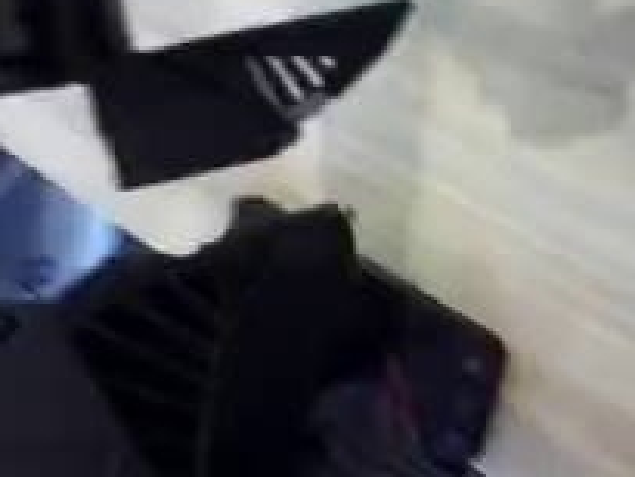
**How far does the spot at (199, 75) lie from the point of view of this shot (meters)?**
0.371m.

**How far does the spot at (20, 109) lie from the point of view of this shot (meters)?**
0.866m.

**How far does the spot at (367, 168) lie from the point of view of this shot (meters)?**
0.604m.

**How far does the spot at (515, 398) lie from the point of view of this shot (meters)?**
0.550m.

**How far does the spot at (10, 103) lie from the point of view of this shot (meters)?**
0.871m.

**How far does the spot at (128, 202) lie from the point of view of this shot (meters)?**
0.780m.

